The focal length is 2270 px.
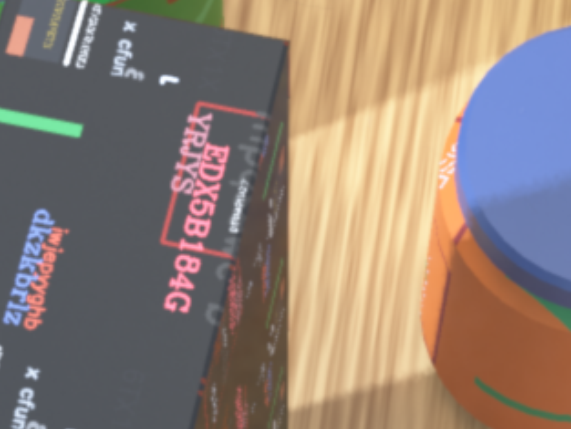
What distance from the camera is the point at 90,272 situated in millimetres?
381

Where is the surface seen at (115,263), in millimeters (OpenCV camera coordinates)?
(-29, 8, 381)

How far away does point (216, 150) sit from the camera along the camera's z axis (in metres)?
0.390

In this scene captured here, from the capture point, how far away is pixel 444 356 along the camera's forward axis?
64.8cm

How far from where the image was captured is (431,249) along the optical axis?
0.623m

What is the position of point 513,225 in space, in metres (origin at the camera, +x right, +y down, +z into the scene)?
(0.056, 0.003, 0.562)

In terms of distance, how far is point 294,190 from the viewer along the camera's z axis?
2.284ft

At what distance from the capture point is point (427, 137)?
703 millimetres

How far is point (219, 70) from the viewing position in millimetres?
396

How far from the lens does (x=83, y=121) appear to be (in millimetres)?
392

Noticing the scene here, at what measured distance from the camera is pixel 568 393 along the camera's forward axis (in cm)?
61.3
